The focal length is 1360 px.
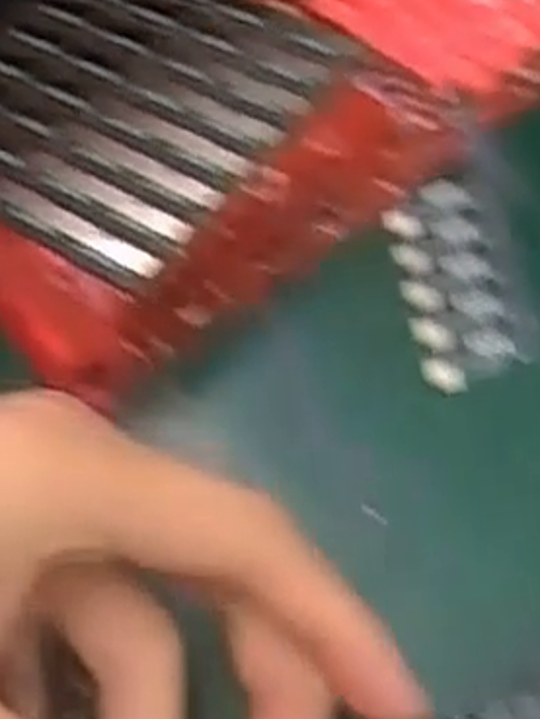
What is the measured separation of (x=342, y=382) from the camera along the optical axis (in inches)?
13.31

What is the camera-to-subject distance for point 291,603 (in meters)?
0.257

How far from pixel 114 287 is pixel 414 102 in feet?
0.331

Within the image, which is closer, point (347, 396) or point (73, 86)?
point (347, 396)

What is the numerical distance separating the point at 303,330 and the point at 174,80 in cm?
8.4

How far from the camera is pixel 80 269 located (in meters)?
0.354

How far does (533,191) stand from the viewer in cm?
35.5

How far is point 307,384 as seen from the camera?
0.339 metres

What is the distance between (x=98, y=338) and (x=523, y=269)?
0.110 m

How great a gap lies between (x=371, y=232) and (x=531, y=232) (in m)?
0.043

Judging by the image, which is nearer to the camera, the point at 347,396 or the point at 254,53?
the point at 347,396

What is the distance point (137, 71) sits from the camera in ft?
1.259

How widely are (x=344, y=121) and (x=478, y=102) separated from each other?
0.043m

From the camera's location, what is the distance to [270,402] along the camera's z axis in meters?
0.338

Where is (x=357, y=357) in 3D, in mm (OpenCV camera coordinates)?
(22, -1, 341)

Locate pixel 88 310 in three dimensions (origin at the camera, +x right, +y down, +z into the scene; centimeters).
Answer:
(-4.6, -1.3, 35.4)

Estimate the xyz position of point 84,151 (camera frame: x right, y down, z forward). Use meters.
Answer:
(-0.051, -0.057, 0.372)

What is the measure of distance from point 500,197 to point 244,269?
0.232 feet

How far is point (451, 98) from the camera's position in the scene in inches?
14.99

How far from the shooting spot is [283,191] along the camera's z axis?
35.5 centimetres
